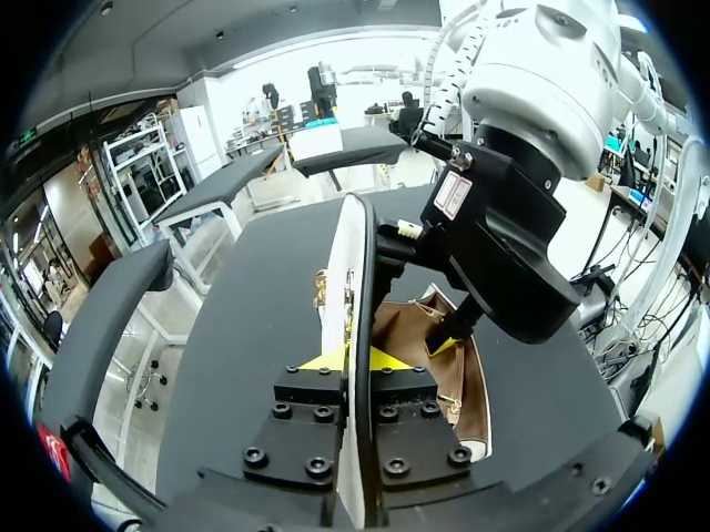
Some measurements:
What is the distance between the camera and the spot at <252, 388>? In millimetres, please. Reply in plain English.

Looks like 287 millimeters.

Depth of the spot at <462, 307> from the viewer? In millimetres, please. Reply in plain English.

About 195 millimeters from the camera.

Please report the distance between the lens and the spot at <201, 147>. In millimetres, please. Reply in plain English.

Roughly 3693 millimeters.

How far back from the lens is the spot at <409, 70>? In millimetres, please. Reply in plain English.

The depth is 1043 millimeters.

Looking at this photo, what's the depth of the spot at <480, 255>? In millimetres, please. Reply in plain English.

About 99 millimeters from the camera.

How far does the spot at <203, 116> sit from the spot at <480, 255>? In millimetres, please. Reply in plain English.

It's about 5912 millimeters.

